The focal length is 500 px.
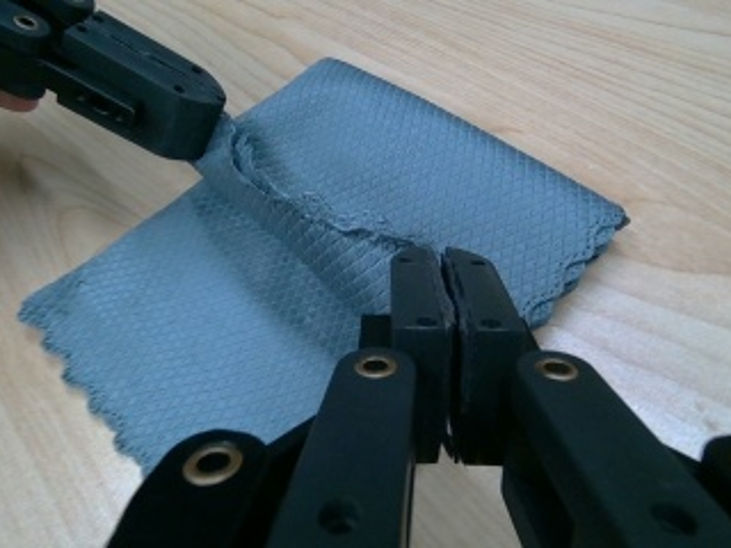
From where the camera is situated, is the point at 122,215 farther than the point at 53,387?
Yes

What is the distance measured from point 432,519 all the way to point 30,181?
0.652 ft

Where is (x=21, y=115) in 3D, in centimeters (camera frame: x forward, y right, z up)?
(23.4, -15.6, 7.2)

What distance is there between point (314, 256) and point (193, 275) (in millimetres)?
52

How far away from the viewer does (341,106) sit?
6.66 inches

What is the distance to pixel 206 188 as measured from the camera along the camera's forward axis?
6.99 inches

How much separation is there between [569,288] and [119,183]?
167 mm

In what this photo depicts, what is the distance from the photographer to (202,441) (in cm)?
6.3

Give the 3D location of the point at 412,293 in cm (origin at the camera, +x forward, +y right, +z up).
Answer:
(8.6, 0.8, -0.3)

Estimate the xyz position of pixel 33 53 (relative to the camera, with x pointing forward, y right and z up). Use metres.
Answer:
(0.124, -0.080, 0.053)

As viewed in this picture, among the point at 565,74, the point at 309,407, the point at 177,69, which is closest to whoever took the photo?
the point at 309,407

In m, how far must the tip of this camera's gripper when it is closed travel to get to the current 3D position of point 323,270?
0.035

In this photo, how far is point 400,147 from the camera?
15.4 centimetres

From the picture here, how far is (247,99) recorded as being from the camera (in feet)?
0.692

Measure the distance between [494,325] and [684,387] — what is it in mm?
71

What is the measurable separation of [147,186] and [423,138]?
0.107 metres

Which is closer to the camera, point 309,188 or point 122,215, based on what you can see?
point 309,188

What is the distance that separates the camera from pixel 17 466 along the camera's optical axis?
139mm

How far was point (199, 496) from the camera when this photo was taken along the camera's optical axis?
5.5 centimetres

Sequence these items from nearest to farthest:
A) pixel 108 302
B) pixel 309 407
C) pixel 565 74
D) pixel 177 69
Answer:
pixel 309 407
pixel 177 69
pixel 108 302
pixel 565 74

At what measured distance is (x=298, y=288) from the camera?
0.139m

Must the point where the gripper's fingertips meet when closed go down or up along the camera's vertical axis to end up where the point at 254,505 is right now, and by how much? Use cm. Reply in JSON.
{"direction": "down", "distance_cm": 1.7}

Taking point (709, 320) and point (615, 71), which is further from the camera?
point (615, 71)

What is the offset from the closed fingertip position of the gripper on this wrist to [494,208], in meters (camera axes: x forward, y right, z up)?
(0.017, 0.018, 0.026)

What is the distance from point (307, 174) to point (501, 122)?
7.5cm

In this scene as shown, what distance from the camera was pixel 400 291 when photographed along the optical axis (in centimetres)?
8.8

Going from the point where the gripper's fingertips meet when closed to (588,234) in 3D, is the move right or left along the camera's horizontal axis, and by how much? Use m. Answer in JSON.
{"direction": "right", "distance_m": 0.039}
